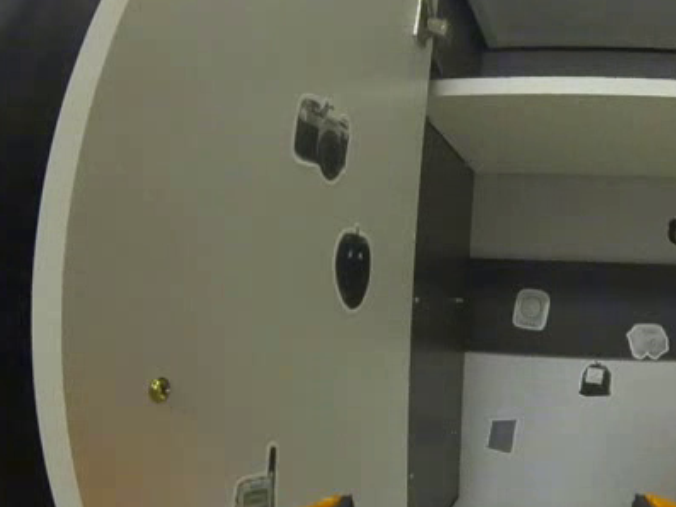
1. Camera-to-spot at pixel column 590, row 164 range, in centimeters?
49.7
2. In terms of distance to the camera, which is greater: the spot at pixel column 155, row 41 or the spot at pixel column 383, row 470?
spot at pixel column 383, row 470
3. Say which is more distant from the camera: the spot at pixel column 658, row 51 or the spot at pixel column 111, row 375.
spot at pixel column 658, row 51
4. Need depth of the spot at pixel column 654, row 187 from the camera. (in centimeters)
50.2
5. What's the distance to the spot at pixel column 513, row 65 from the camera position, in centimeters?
59.4
